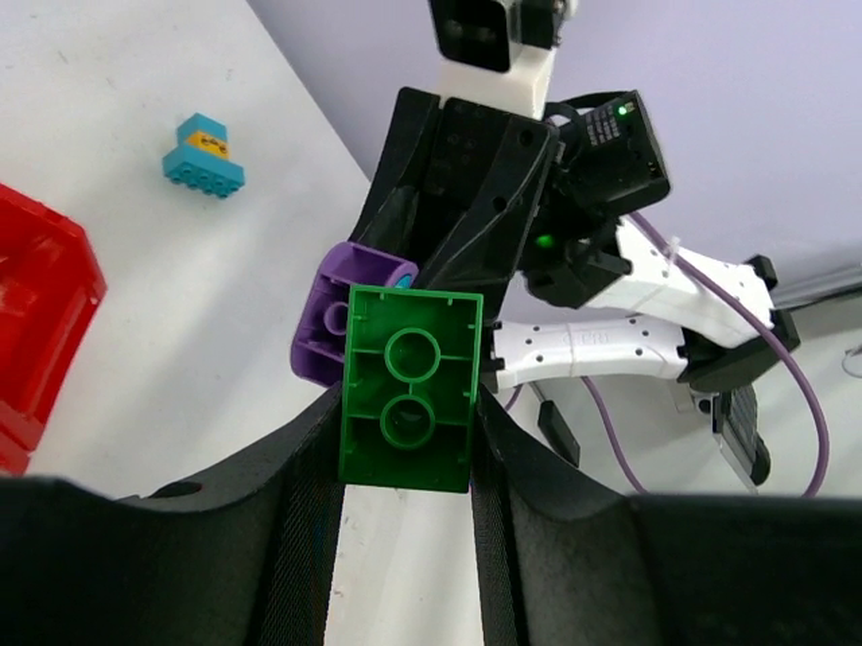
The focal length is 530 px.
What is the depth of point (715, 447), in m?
1.163
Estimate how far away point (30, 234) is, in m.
0.305
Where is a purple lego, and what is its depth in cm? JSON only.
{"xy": [352, 263], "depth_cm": 22.2}
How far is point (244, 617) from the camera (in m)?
0.067
